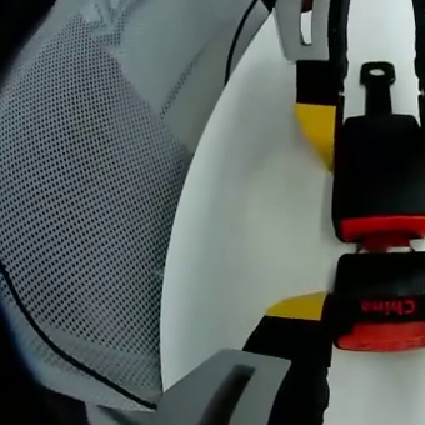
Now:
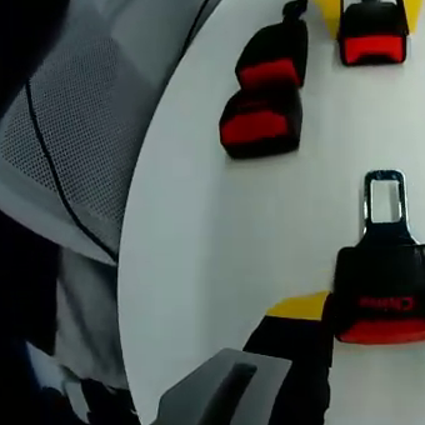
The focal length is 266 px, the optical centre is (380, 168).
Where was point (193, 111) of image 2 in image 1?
[242, 232]
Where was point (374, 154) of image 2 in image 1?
out of view
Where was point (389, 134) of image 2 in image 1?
out of view
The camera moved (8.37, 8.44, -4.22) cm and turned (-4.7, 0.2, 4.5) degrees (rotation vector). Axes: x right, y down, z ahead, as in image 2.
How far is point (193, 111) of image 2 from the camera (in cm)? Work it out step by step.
In image 1: (242, 232)
Lens distortion: too large to triangulate
Depth by eye ≈ 19.0 cm
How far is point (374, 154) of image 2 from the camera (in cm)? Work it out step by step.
In image 1: out of view, so can't triangulate
Depth by eye ≈ 16.8 cm
